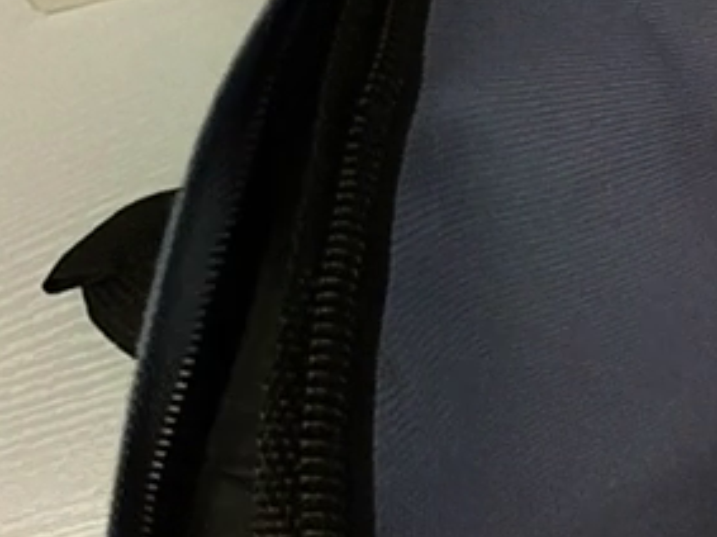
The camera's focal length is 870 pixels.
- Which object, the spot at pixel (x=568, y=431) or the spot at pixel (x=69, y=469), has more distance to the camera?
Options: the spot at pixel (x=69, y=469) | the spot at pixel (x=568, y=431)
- the spot at pixel (x=69, y=469)
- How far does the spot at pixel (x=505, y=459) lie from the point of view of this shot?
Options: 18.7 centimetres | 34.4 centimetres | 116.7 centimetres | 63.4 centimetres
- 18.7 centimetres
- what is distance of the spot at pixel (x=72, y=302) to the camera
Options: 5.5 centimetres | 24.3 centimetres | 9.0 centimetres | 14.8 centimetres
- 24.3 centimetres
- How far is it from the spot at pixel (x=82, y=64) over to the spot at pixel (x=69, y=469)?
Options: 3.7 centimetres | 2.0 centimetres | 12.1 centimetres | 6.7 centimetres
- 12.1 centimetres
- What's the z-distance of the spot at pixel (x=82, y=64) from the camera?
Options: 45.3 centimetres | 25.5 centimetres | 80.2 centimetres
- 25.5 centimetres
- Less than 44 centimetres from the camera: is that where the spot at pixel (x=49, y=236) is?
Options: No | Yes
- Yes
